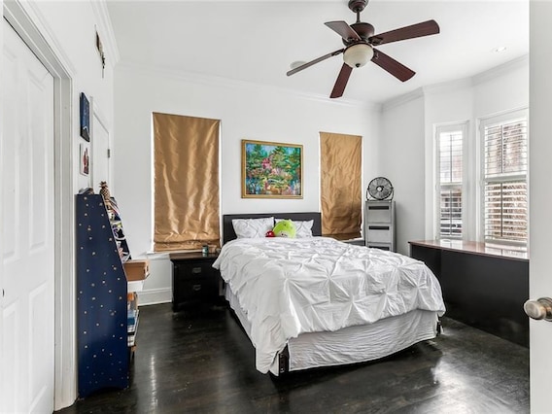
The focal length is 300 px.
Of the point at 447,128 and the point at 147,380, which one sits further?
the point at 447,128

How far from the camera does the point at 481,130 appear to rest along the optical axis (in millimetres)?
4008

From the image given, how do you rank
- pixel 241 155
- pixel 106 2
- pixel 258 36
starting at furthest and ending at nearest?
pixel 241 155 → pixel 258 36 → pixel 106 2

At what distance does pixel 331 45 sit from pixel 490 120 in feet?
7.75

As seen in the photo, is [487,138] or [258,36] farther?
[487,138]

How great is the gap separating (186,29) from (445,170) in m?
3.87

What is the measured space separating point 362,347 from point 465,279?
5.95ft

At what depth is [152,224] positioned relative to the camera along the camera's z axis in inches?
150

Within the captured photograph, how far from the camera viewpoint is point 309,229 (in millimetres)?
4419

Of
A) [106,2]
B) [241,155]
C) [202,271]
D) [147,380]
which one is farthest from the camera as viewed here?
[241,155]

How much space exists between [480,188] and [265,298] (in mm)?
3526

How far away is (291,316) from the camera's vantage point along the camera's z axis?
77.5 inches

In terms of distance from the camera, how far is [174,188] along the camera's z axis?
390 cm

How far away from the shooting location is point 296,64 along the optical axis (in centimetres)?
368

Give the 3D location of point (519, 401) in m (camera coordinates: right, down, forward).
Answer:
(1.52, 1.21, 1.87)

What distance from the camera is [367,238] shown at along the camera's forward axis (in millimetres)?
4842

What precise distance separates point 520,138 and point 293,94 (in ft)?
9.80

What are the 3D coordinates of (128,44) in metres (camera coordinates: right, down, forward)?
(-1.61, -1.78, 3.20)

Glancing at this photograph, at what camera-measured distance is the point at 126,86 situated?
145 inches

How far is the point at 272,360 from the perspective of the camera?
6.57ft

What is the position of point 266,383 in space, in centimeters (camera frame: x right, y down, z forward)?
(-6, 123, 205)

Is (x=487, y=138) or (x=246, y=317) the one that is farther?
(x=487, y=138)

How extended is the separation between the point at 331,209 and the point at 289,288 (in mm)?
3019
